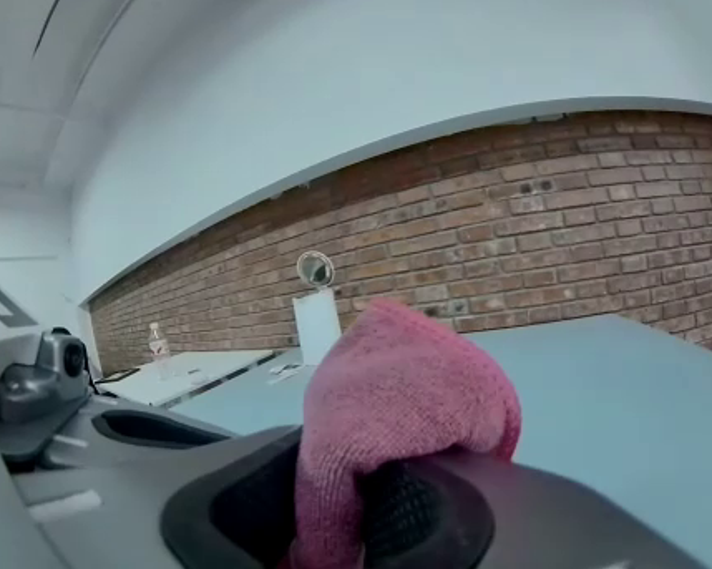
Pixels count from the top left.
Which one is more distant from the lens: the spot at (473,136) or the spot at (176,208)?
spot at (176,208)
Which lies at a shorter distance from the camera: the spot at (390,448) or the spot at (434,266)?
spot at (390,448)
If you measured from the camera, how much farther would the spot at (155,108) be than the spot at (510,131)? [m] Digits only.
0.498
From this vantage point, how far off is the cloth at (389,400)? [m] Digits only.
0.079
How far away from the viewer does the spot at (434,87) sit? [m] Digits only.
0.675
